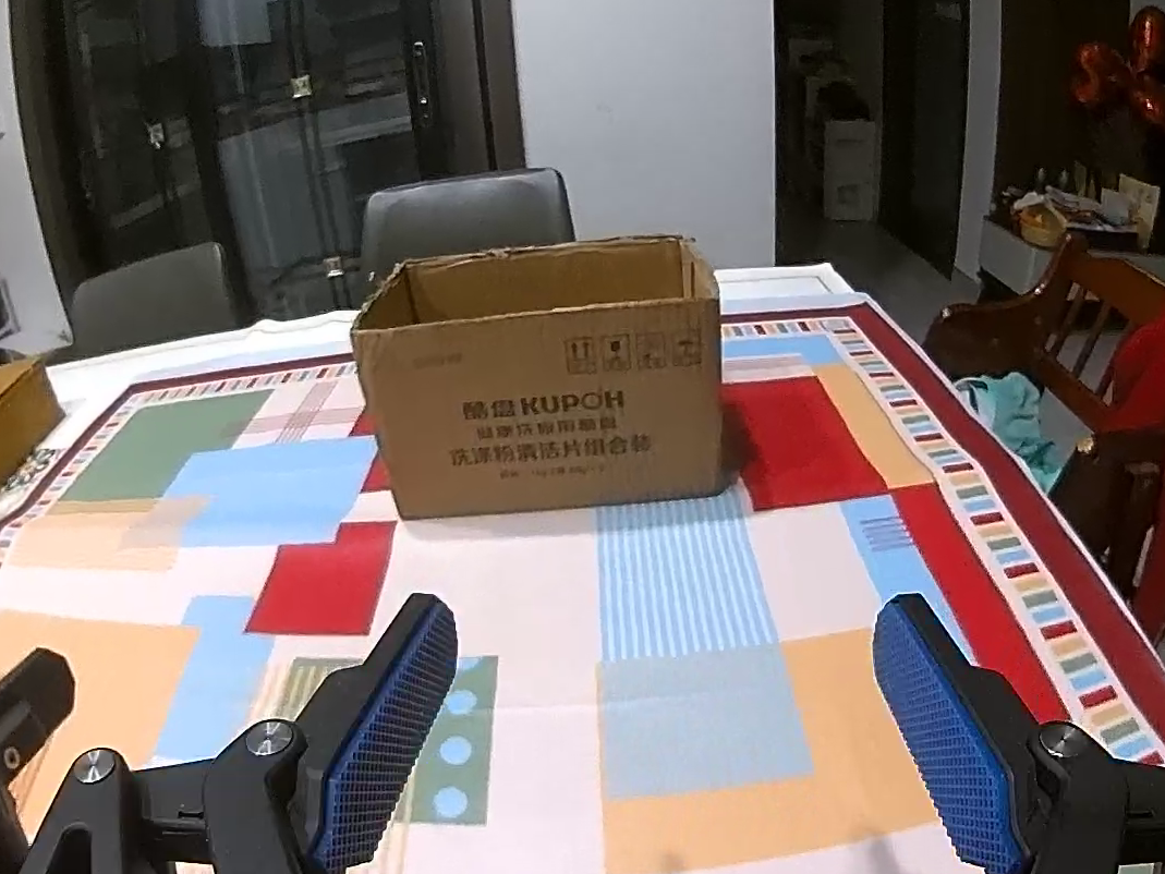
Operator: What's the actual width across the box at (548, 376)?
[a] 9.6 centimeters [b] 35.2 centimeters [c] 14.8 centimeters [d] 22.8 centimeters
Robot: [d]
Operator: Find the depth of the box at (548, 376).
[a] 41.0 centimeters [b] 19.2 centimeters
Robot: [a]
